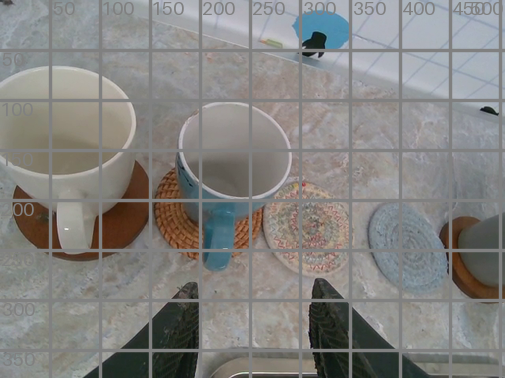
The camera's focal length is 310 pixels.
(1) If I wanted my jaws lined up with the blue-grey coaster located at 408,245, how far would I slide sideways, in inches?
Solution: 7.2 inches right
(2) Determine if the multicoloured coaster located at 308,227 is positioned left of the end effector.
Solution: no
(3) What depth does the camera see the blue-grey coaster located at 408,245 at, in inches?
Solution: 14.2 inches
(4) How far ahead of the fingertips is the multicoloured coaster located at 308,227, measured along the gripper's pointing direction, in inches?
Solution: 8.1 inches
